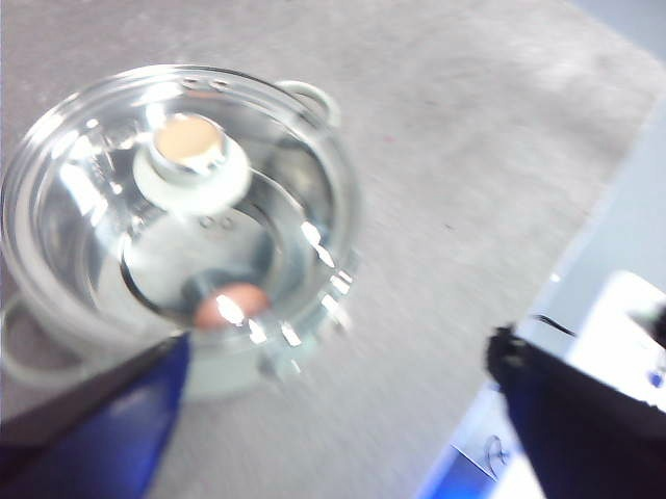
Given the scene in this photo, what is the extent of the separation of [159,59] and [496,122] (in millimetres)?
422

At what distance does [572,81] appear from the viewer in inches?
26.57

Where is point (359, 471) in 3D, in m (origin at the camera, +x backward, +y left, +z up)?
(-0.398, -0.016, -0.186)

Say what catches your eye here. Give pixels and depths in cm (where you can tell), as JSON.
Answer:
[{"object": "glass lid", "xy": [182, 198]}, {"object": "brown-orange egg", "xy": [231, 305], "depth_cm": 36.7}, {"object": "pot", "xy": [239, 369], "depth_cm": 33.5}]

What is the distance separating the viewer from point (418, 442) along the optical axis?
41.7cm

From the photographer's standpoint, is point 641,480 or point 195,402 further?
point 195,402

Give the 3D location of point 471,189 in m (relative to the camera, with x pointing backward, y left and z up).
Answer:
(-0.558, -0.155, 0.071)

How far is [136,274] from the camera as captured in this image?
412mm

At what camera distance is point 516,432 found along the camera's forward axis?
4.70 inches

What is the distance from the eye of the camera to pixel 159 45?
1.851 ft

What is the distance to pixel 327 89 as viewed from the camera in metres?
0.59

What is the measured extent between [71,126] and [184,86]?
3.44 inches

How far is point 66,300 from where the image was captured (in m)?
0.29

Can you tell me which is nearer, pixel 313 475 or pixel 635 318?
pixel 313 475

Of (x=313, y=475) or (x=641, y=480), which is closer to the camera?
(x=641, y=480)

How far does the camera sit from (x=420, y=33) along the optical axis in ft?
2.19

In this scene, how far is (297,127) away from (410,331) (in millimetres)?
222

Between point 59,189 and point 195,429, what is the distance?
21.5 cm
